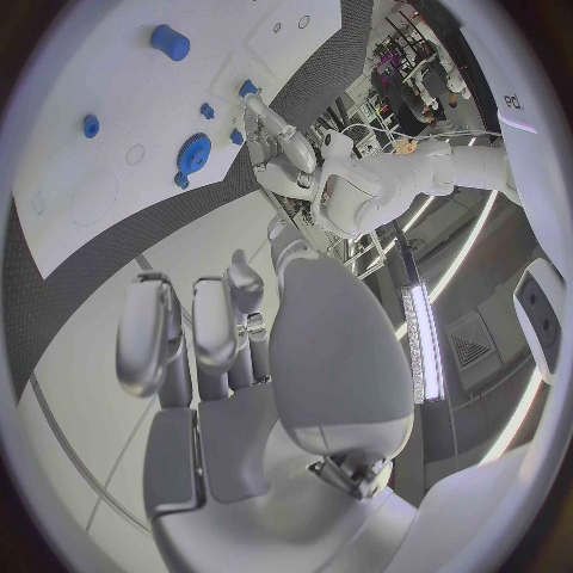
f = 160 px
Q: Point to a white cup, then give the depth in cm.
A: I can't see the white cup here.
Q: Do you have the gear in sight?
A: Yes.
Q: Which has the larger distance to the camera, the spot at [149, 191] or the spot at [217, 168]?
A: The spot at [217, 168].
